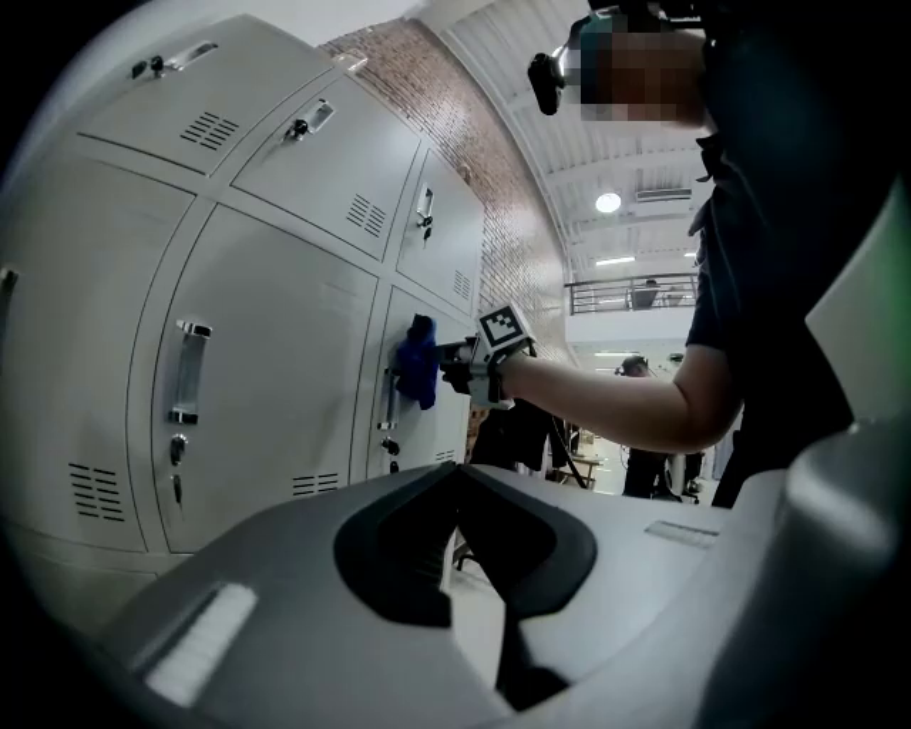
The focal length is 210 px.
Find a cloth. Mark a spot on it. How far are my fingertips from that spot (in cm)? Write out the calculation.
Where the fingertips would meet: pixel (470, 461), depth ~ 11.0 cm
Cloth: pixel (416, 355), depth ~ 36.3 cm
Forward = object depth - fingertip depth = 36.3 - 11.0 = 25.3 cm
Right of the fingertips ~ -7.6 cm
Down from the fingertips ~ -6.6 cm
Straight-line distance = sqrt(forward**2 + right**2 + down**2) = sqrt(25.3**2 + (-7.6)**2 + (-6.6)**2) = 27.2 cm
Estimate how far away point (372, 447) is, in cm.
32.9
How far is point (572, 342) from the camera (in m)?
4.319
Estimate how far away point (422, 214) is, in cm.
42.4
